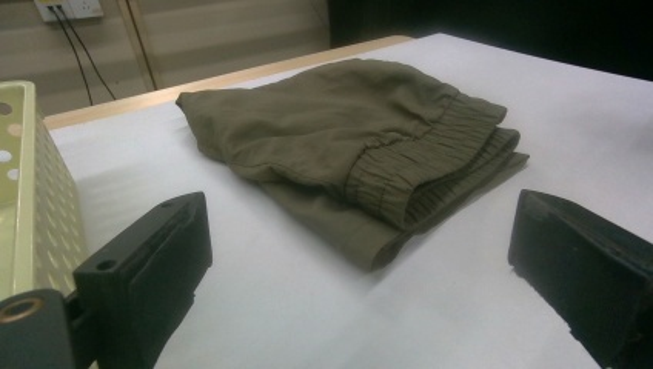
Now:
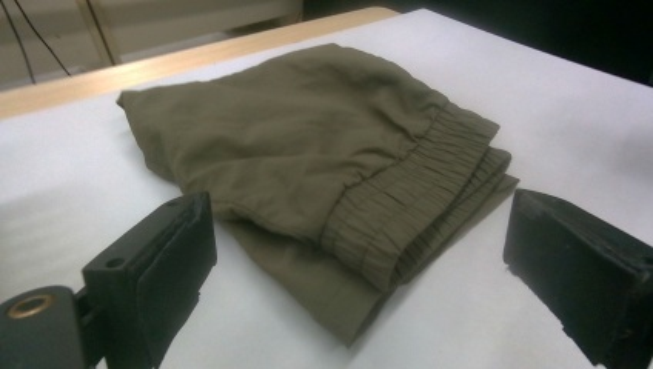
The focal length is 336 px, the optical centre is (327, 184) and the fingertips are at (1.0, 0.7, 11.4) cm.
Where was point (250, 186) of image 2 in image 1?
[286, 154]
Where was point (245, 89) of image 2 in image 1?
[280, 93]
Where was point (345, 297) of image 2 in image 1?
[366, 231]
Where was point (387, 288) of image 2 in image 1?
[402, 222]
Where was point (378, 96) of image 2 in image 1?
[395, 93]
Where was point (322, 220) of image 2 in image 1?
[346, 171]
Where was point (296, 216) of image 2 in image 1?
[324, 169]
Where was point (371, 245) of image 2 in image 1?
[388, 185]
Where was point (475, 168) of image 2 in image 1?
[484, 143]
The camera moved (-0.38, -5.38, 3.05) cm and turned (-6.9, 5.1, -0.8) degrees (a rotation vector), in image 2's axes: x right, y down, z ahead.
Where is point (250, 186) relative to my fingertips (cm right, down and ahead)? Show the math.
Match in image 1: (286, 154)
Lens distortion: small
Corrected for the turn = (286, 154) rotated by (6.9, -5.1, 0.8) degrees = (255, 111)
Disparity in y = 111 - 186 = -75 px
Pixels from centre = 111 - 184 = -73 px
Depth = (focal length × move down - pixels from centre × move ahead) / disparity = (336 × (-5.38) - (-73) × 3.05) / (-75) = (-1807.68 - (-222.65)) / (-75) = -1585.03 / (-75) = 21.1 cm
Right of the camera = (x - centre x) × depth / focal length = (250 - 327) × 21.1 / 336 = -4.8 cm
Down from the camera = (y - centre y) × depth / focal length = (186 - 184) × 21.1 / 336 = 0.1 cm
Offset = (right, down, depth) - fingertips = (-4.8, 0.1, 21.1) - (1.0, 0.7, 11.4) = (-5.8, -0.6, 9.7) cm
Would the fingertips close on that exact spot? no
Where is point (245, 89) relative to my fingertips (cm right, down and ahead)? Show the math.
Match in image 1: (280, 93)
Lens distortion: small
Corrected for the turn = (280, 93) rotated by (6.9, -5.1, 0.8) degrees = (248, 45)
Disparity in y = 45 - 89 = -44 px
Pixels from centre = 45 - 184 = -139 px
Depth = (focal length × move down - pixels from centre × move ahead) / disparity = (336 × (-5.38) - (-139) × 3.05) / (-44) = (-1807.68 - (-423.95)) / (-44) = -1383.73 / (-44) = 31.4 cm
Right of the camera = (x - centre x) × depth / focal length = (245 - 327) × 31.4 / 336 = -7.7 cm
Down from the camera = (y - centre y) × depth / focal length = (89 - 184) × 31.4 / 336 = -8.9 cm
Offset = (right, down, depth) - fingertips = (-7.7, -8.9, 31.4) - (1.0, 0.7, 11.4) = (-8.7, -9.6, 20.0) cm
Would the fingertips close on that exact spot? no
